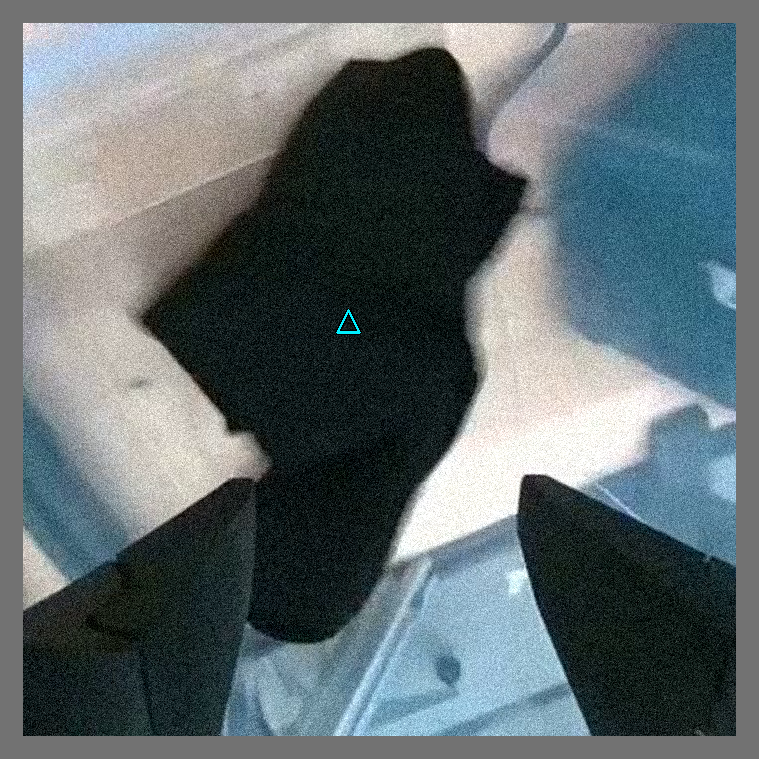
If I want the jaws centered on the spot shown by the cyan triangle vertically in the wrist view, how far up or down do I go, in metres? 0.003 metres up
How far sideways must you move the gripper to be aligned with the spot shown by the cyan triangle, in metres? 0.002 metres to the left
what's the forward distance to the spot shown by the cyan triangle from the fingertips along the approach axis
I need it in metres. 0.110 metres
